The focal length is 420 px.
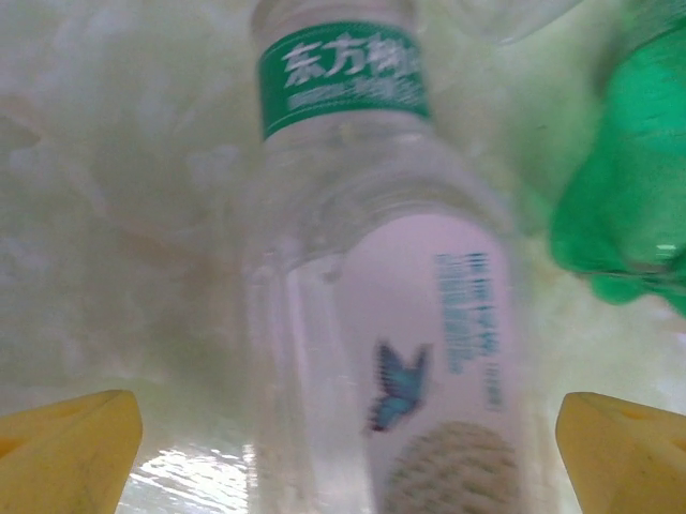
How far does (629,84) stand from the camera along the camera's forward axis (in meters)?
0.125

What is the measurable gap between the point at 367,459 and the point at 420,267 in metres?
0.032

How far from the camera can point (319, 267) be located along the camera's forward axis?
0.224ft

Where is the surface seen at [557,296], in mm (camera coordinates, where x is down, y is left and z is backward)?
(14, -77, -150)

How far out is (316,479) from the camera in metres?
0.068

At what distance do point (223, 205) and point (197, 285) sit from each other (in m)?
0.023

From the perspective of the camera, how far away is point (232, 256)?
0.384ft

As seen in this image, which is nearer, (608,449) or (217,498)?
(608,449)

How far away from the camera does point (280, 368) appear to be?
0.071 m

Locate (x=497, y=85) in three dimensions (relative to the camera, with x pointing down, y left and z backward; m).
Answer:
(-0.058, -0.052, -0.142)

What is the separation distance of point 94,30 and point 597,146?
0.147 meters

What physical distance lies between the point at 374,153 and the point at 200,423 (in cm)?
8.8

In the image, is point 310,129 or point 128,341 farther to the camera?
point 128,341

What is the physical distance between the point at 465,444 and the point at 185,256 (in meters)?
0.083

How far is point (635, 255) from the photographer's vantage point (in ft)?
0.360

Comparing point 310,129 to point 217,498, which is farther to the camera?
point 217,498

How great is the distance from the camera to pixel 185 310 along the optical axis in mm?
114

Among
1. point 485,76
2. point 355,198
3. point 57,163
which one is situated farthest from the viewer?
point 485,76

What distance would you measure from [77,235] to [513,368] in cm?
10.6

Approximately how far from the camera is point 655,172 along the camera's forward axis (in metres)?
0.107

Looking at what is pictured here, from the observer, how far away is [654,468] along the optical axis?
0.210 feet

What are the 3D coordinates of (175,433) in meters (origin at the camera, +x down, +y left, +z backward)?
(0.048, 0.045, -0.113)

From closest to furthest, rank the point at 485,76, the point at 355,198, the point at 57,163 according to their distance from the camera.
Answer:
the point at 355,198 → the point at 57,163 → the point at 485,76
